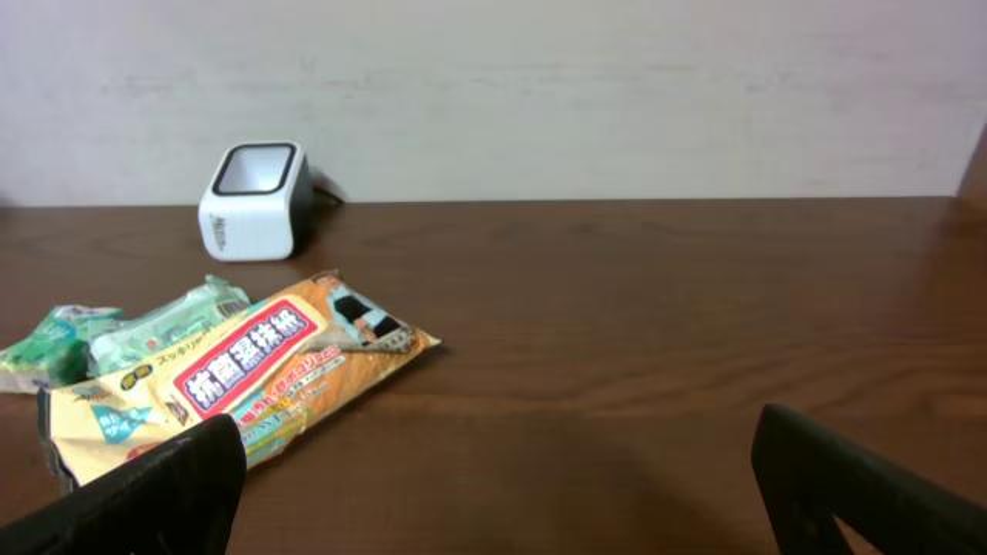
Q1. What's the left-right separation from the fingertips to the packet at 275,367? A rough figure will do.
A1. left: 13 centimetres

Q2. Given the gripper's current pointing direction, how far ahead of the fingertips is the packet at 275,367? A rough figure will do.
A2. 18 centimetres

